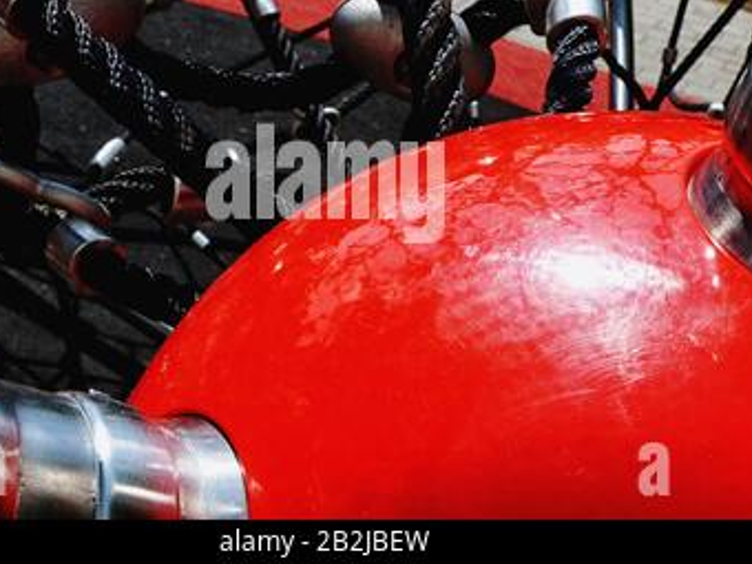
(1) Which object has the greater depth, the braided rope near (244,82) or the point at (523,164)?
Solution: The braided rope near (244,82).
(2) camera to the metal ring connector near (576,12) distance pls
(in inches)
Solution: 41.6 in.
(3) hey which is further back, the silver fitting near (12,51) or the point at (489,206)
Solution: The silver fitting near (12,51).
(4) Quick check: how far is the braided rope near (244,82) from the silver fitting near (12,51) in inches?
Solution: 7.4 in.
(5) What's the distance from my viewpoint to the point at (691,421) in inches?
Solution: 30.7 in.
